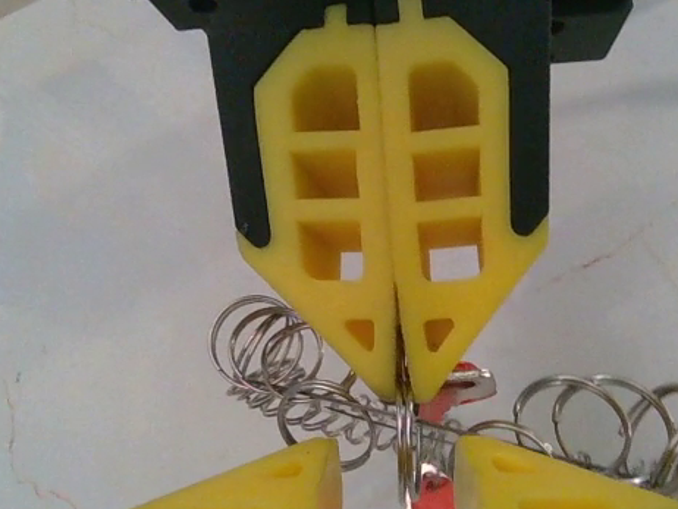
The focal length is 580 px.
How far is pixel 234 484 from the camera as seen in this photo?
0.252 ft

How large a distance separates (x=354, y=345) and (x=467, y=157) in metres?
0.037

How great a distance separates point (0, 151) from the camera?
515 mm

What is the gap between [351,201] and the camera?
9.5 centimetres

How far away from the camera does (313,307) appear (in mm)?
100

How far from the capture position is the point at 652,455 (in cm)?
21.7

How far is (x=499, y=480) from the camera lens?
73mm

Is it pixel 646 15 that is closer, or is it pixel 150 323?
pixel 646 15

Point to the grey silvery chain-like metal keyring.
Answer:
(301, 407)

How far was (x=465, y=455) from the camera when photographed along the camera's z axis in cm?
8.2

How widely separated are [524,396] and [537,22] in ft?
0.636

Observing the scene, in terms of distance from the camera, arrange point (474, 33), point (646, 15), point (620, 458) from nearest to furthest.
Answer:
point (474, 33)
point (620, 458)
point (646, 15)

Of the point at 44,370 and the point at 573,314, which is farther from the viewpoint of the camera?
the point at 44,370

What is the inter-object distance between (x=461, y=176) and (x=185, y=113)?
0.366 m

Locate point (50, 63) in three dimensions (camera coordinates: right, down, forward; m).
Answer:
(-0.261, -0.173, 0.543)

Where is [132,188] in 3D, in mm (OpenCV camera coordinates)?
(-145, -47, 420)

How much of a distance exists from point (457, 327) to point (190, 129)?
0.362m

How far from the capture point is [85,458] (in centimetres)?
33.8
